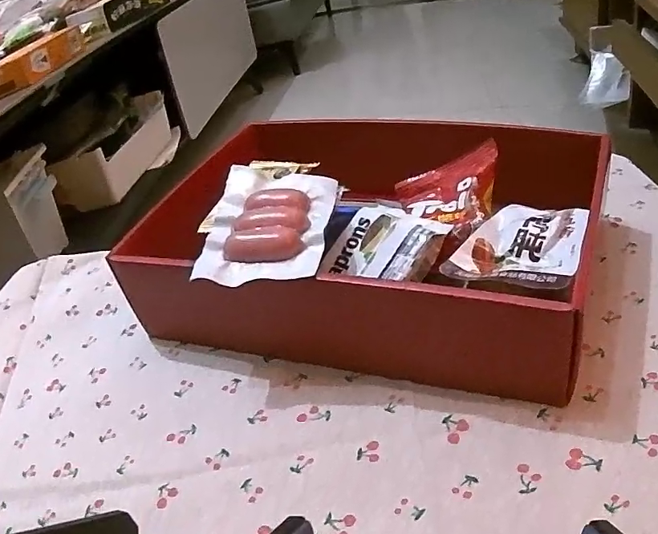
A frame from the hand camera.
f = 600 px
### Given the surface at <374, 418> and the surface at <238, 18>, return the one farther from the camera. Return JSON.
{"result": "surface at <238, 18>"}

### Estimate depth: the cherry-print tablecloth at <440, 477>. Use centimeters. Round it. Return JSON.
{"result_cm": 26}

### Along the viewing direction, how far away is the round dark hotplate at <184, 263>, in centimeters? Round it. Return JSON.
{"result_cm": null}

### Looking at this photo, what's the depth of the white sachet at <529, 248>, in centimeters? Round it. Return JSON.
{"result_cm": 30}

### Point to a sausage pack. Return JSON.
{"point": [268, 228]}

